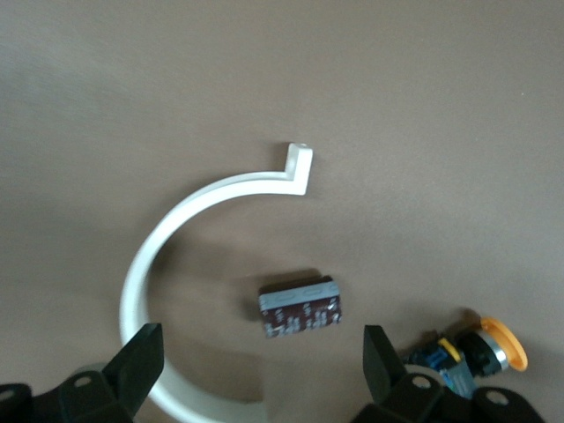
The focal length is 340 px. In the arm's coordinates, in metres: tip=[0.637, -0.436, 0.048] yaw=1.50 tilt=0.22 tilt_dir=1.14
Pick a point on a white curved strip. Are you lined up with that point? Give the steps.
White curved strip: pixel (182, 400)
Going straight down, the gripper lands at: (251, 301)
Gap right in the picture ~ -0.045 m
Gap up in the picture ~ -0.050 m
Picture right, in the arm's axes = (cos(yaw), sin(yaw)) = (cos(1.50), sin(1.50)) = (0.071, 0.997)
Picture up, in the arm's axes = (-sin(yaw), cos(yaw)) = (-0.997, 0.071)
Move = gap right * picture right + gap up * picture up = -0.045 * (0.071, 0.997) + (-0.050) * (-0.997, 0.071) = (0.047, -0.048) m
Goal = tip + move = (0.637, -0.436) + (0.047, -0.048) = (0.684, -0.484) m
Length of the move = sqrt(0.047**2 + (-0.048)**2) = 0.067 m
Lined up (within 0.02 m)? 0.067 >= 0.02, so no
